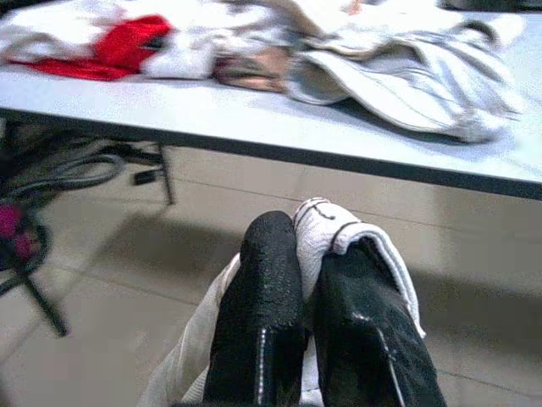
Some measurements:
deeper object, the point at (175, 52) vs the white garment at (327, 229) = point at (175, 52)
the point at (330, 236) observed depth (mm) = 70
foreground pick, the point at (434, 46) vs the point at (269, 225) = point at (269, 225)
